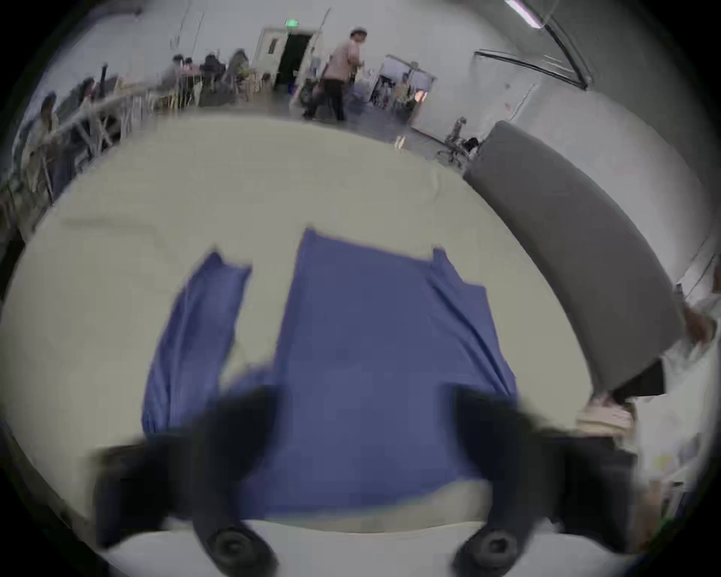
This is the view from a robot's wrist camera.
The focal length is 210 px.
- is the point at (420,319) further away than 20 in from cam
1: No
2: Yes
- 1
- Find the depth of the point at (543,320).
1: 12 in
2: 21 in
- 2
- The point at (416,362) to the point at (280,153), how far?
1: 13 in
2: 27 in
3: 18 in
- 2
